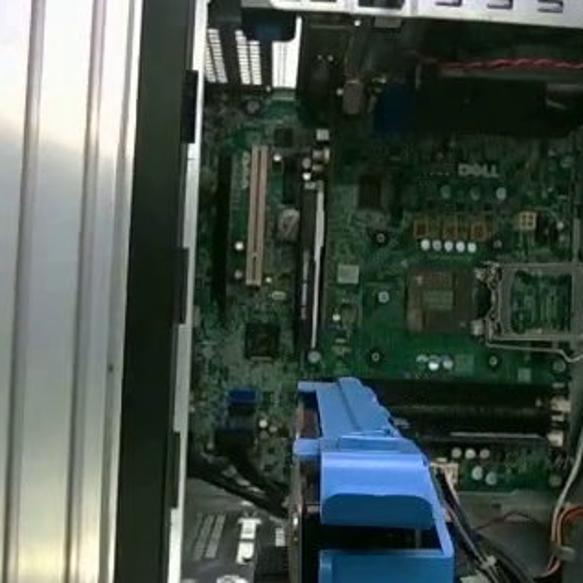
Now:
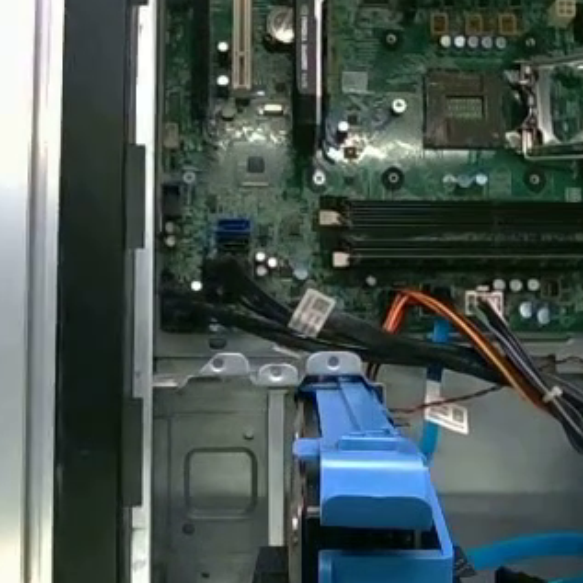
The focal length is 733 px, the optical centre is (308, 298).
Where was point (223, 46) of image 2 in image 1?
[239, 243]
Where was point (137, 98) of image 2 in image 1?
[174, 395]
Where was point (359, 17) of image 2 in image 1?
[355, 217]
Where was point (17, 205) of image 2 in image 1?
[63, 358]
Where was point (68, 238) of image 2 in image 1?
[122, 503]
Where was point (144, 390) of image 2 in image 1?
out of view
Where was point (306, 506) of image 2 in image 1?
on the gripper
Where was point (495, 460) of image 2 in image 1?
out of view
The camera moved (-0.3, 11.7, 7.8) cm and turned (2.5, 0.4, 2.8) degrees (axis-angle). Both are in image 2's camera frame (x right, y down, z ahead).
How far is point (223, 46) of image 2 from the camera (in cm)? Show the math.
In image 1: (239, 243)
Lens distortion: small
Without the rotation = (239, 243) rotated by (-2.5, -0.4, -2.8) degrees = (232, 279)
Parallax in y = 279 − 46 = 233 px
Pixels from centre = 279 − 298 = -19 px
Depth = (focal length × move down − pixels from centre × move ahead) / parallax = (733 × 11.7 − (-19) × 7.8) / 233 = (8576.1 − (-148.2)) / 233 = 8724.3 / 233 = 37.4 cm
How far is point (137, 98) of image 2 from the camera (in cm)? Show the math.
In image 1: (174, 395)
Lens distortion: small
Without the rotation = (174, 395) rotated by (-2.5, -0.4, -2.8) degrees = (173, 435)
Parallax in y = 435 − 98 = 337 px
Pixels from centre = 435 − 298 = 137 px
Depth = (focal length × move down − pixels from centre × move ahead) / parallax = (733 × 11.7 − 137 × 7.8) / 337 = (8576.1 − 1068.6) / 337 = 7507.5 / 337 = 22.3 cm
